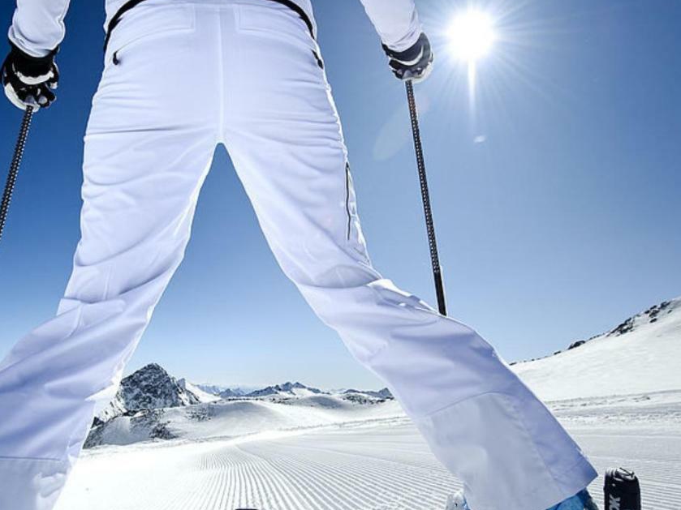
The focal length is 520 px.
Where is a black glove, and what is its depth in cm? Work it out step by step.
Position in the image: (29, 78)
Edges: (5, 57), (53, 101)
Span in pixels = √((53 − 5)² + (101 − 57)²) = 65 px
Real span ≈ 11.1 cm
Depth = focal length × real span / span in pixels = 520 × 11.1 / 65 = 88.8 cm
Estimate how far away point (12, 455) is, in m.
0.579
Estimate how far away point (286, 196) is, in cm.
76.9
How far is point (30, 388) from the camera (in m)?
0.604
